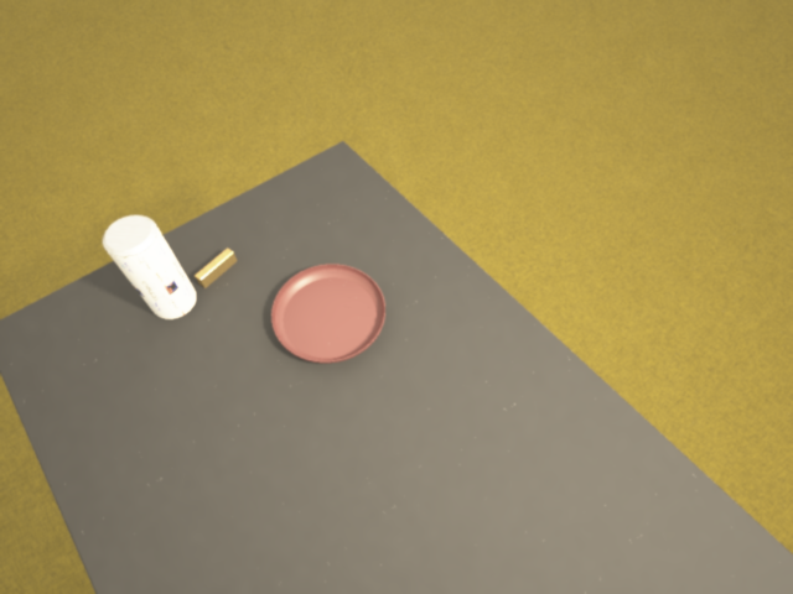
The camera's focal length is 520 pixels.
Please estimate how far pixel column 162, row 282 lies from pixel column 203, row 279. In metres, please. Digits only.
0.073
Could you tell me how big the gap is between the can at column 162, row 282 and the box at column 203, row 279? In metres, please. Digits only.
0.009
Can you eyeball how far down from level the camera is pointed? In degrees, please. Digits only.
58
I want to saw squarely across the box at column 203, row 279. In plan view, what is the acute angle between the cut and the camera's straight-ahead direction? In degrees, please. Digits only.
52
